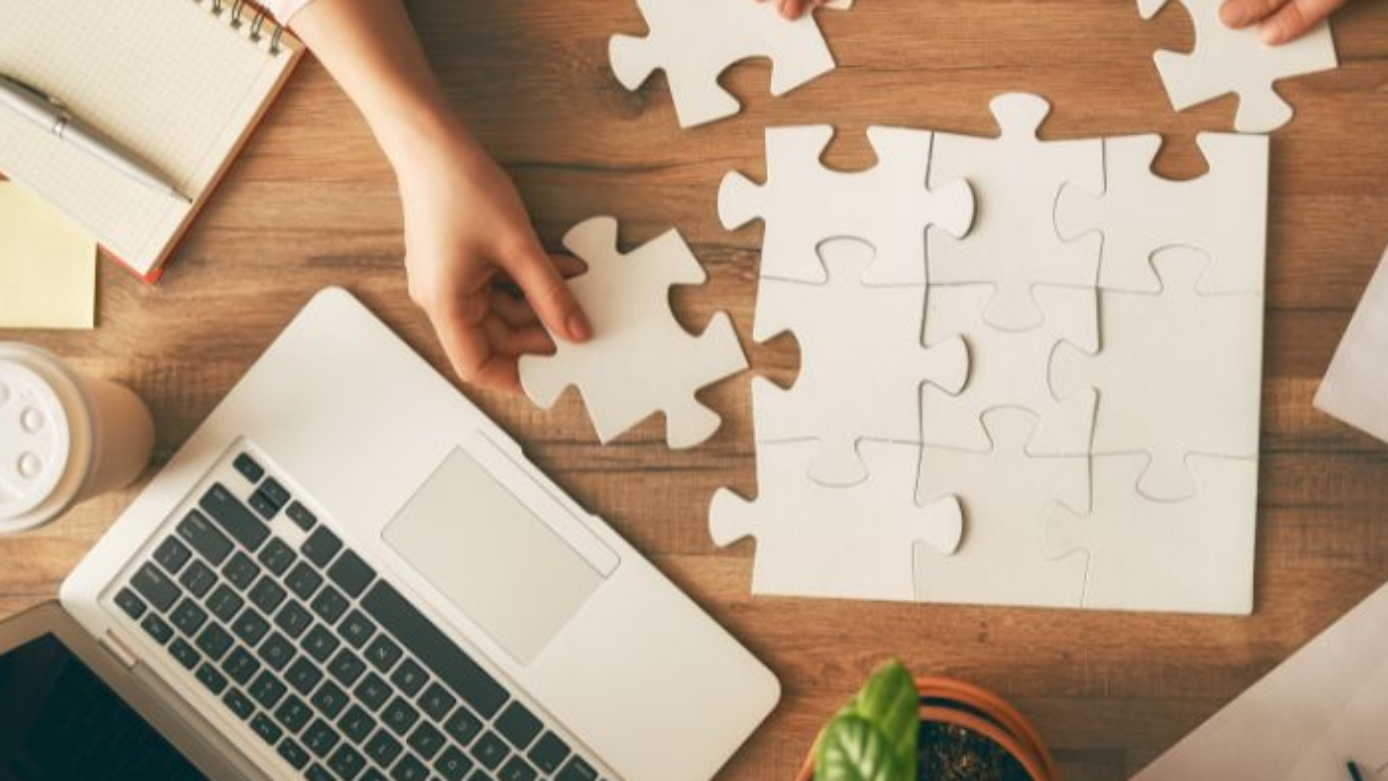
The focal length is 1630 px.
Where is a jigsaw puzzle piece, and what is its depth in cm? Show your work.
Position in the image: (835, 524)
Edges: (710, 522), (962, 528)
Apparent size = √((962 - 710)² + (528 - 522)²) = 252 px
True size ≈ 13.4 cm
Depth = focal length · true size / apparent size = 1630 · 13.4 / 252 = 86.7 cm
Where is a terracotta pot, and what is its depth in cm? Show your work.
Position in the image: (964, 716)
Edges: (798, 772), (1034, 728)
Apparent size = √((1034 - 798)² + (772 - 728)²) = 240 px
True size ≈ 11.8 cm
Depth = focal length · true size / apparent size = 1630 · 11.8 / 240 = 80.1 cm
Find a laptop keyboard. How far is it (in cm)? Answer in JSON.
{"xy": [367, 702], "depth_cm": 87.0}
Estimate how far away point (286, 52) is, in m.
0.892
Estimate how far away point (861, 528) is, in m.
0.866
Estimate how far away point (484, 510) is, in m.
0.876
